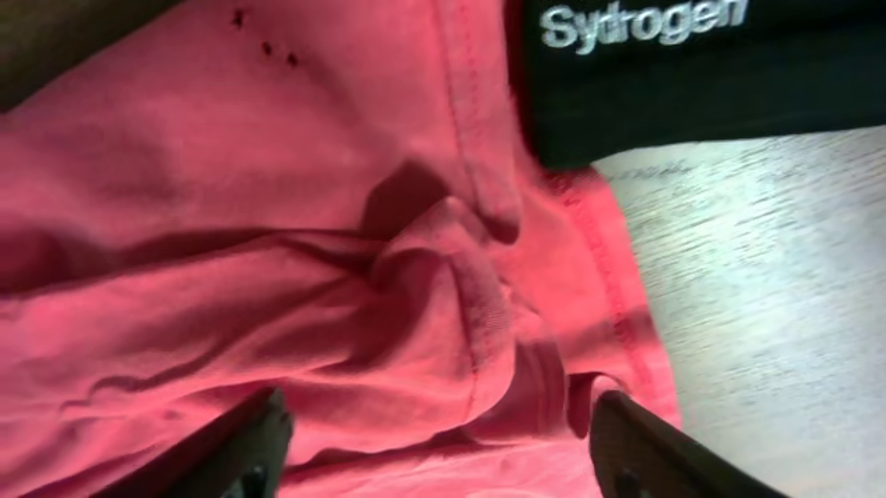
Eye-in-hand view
Input: How much more must the gripper move forward for its fingers to be level with the white logo?
a. 6.4in b. 3.6in c. 2.0in d. 1.1in
Output: c.
Input: Relative to the hand, does the white logo fall on the left or right?
a. left b. right
Output: b.
Input: Give the up/down error between the gripper's forward axis and the white logo, measured in the wrist camera view.
a. up 2.9in b. down 2.9in
Output: a.
